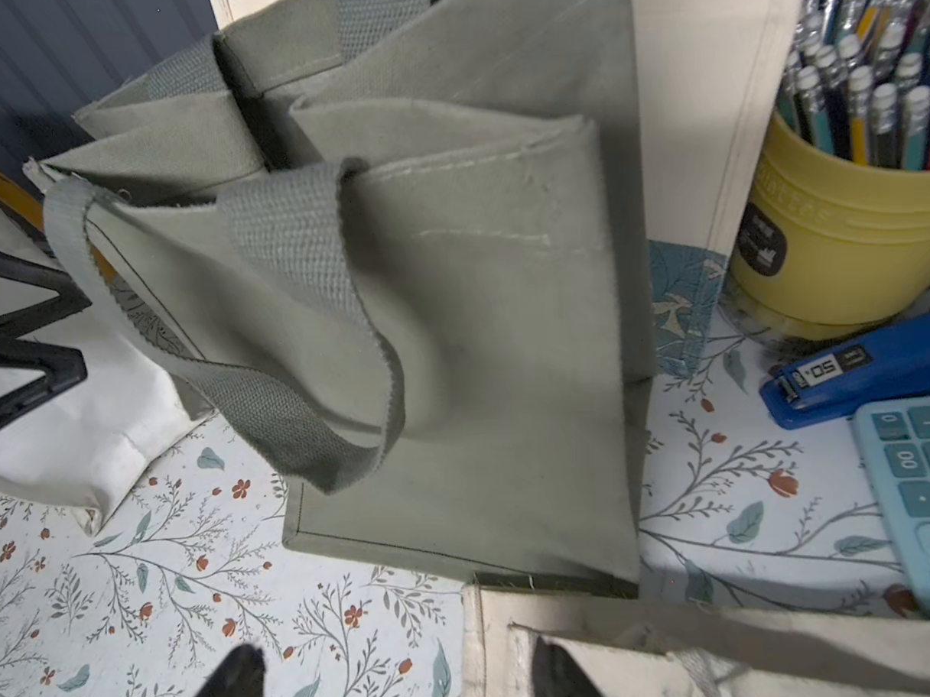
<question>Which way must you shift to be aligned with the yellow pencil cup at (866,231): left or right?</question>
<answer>Right, judging by the image.</answer>
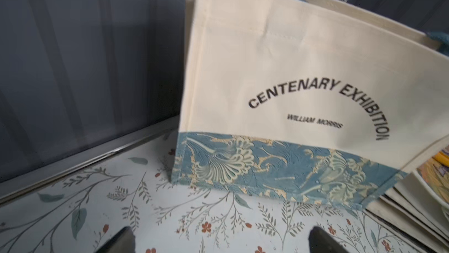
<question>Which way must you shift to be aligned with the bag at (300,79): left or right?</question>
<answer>Right, judging by the image.</answer>
